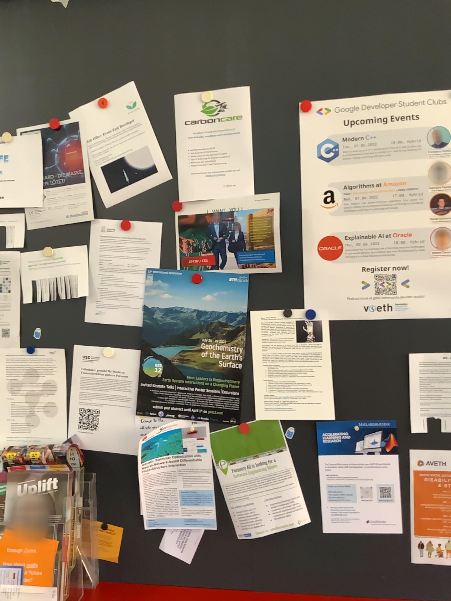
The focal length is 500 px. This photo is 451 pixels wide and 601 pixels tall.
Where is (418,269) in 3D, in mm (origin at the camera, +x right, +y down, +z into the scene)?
(498, -62, 1289)

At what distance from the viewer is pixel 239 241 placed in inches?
52.6

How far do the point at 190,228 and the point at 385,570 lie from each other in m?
1.04

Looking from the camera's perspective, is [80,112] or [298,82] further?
[80,112]

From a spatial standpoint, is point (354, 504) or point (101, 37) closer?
point (354, 504)

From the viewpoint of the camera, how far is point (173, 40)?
4.56 ft

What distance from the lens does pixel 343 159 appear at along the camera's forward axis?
1.32 m

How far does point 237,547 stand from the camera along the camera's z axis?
1.37 metres

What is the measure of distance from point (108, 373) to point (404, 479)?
2.78 ft

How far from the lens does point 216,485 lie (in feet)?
4.51

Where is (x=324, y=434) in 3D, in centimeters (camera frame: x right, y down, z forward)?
(27, 37, 133)

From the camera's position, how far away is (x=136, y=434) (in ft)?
4.63

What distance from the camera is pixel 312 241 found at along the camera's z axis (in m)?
1.33

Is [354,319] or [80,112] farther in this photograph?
[80,112]

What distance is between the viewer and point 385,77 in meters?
1.31

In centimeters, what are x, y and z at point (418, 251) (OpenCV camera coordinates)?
(50, -11, 129)

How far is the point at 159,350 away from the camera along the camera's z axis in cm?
140

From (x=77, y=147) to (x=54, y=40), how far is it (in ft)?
1.06

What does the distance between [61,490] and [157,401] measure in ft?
1.14

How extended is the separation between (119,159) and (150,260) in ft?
0.98

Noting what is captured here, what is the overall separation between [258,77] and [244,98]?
0.07 metres
